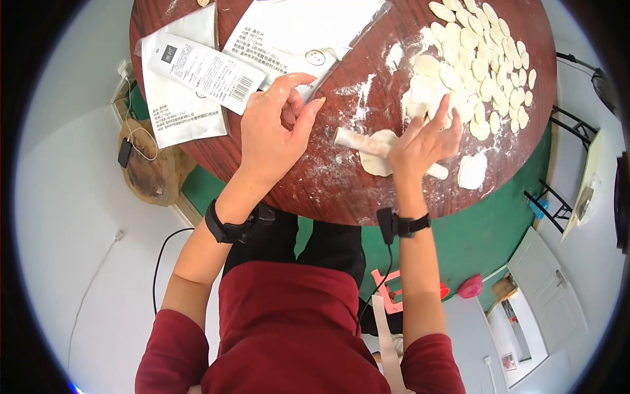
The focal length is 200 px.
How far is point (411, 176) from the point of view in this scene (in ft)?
1.041

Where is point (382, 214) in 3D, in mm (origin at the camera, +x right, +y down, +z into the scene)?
(111, 22, 377)

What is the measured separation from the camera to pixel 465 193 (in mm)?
443

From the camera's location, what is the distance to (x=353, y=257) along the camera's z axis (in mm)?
517

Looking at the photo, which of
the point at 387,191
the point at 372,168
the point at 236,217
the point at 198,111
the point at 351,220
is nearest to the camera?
the point at 236,217

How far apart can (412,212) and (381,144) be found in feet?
0.430

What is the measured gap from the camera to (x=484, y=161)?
387 mm

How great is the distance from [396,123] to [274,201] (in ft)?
0.979

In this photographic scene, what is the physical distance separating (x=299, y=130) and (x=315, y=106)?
0.034 m

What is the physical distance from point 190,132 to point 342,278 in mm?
461

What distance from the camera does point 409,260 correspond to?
322 millimetres

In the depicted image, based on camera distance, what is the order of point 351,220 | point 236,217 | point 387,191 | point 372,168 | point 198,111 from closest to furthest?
point 236,217, point 198,111, point 372,168, point 387,191, point 351,220

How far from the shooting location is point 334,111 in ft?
1.059

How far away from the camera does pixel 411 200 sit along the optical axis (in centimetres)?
32.5

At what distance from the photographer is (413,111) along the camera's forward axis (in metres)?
0.315

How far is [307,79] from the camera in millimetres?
189

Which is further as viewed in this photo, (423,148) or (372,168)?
(372,168)

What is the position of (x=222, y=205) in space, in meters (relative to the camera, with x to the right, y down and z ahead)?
(-0.134, 0.004, 0.241)

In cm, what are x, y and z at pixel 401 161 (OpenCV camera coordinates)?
(12.7, -6.9, 31.5)

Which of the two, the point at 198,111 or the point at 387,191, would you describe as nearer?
the point at 198,111

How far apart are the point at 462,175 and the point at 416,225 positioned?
0.743ft

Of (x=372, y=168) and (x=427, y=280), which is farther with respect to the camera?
(x=372, y=168)

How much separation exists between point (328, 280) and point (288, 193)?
0.215m
